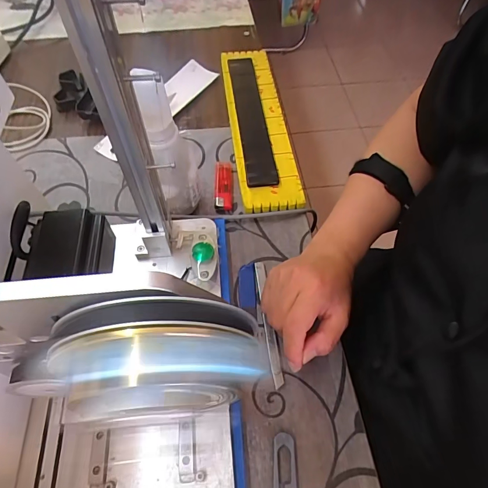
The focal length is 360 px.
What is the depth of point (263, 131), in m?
0.517
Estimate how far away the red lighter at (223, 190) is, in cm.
48.0
